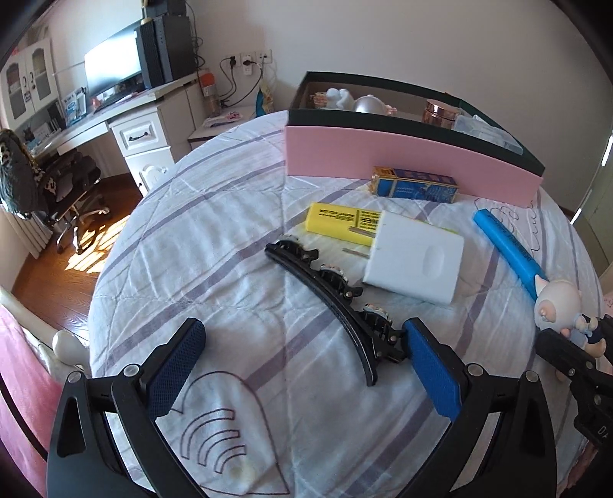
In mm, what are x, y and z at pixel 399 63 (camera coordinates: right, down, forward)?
(543, -1034, 901)

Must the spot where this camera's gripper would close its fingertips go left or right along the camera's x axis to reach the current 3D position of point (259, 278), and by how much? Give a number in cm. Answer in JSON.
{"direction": "left", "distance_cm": 2.2}

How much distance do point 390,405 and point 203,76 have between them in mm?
1414

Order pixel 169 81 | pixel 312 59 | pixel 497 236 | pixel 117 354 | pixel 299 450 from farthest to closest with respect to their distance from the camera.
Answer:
1. pixel 312 59
2. pixel 169 81
3. pixel 497 236
4. pixel 117 354
5. pixel 299 450

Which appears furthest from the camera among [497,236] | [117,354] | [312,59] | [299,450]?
[312,59]

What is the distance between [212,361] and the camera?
0.098m

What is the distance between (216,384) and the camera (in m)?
0.091

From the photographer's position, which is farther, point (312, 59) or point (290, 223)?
point (312, 59)

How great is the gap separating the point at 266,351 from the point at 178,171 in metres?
0.198

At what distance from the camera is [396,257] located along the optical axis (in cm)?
11.1

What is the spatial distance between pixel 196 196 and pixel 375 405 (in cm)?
18.6

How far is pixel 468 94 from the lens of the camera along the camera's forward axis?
931mm

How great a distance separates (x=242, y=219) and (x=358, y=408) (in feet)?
0.437

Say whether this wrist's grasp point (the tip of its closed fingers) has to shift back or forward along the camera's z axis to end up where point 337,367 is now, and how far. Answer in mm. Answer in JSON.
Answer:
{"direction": "back", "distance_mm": 33}

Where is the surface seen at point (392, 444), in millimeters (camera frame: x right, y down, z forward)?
(40, 84, 71)

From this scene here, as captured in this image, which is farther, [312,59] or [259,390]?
[312,59]

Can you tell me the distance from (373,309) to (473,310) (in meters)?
0.070

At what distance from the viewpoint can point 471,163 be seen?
16.0 cm

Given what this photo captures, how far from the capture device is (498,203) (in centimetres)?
18.0

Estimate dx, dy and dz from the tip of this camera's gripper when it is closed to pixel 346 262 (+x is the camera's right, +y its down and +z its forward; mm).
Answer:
(27, -29, 5)

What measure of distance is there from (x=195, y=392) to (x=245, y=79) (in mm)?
1408

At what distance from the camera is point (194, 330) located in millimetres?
94

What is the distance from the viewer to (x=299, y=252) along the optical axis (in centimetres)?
13.1

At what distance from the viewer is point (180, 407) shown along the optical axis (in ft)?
0.266

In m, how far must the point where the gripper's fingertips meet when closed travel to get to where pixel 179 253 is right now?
0.086

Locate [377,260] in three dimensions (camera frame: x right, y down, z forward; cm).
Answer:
(3.7, 0.4, 11.2)

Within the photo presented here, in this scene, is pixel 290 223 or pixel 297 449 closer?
pixel 297 449
